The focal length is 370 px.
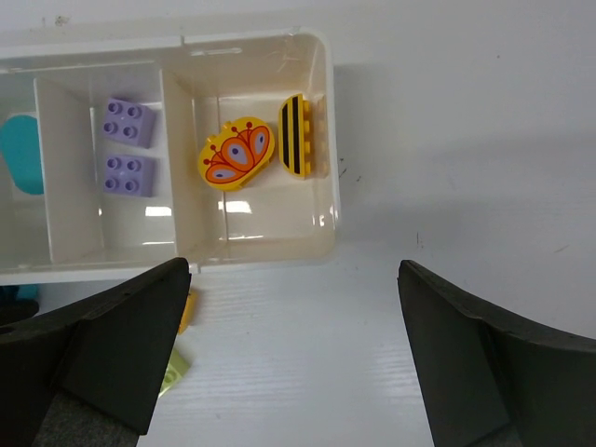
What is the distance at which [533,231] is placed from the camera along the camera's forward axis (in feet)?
1.014

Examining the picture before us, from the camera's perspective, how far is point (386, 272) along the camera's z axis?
1.023 feet

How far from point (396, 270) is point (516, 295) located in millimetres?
106

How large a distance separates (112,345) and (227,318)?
0.754ft

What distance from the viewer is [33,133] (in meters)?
0.274

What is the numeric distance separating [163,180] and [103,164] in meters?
0.053

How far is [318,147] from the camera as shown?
27.8cm

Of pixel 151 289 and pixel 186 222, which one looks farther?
pixel 186 222

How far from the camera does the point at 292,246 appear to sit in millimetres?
291

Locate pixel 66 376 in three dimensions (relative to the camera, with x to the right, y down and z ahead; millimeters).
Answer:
(-50, 32, 75)

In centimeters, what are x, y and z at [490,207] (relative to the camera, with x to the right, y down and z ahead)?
(15.6, -1.2, 30.9)

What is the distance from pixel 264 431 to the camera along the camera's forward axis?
31.8cm

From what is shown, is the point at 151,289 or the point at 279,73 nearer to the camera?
the point at 151,289

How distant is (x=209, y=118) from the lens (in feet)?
1.004

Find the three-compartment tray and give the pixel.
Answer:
(261, 244)

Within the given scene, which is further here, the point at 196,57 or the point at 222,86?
the point at 222,86

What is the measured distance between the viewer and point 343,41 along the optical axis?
30.6cm

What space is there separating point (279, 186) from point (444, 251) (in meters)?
0.151
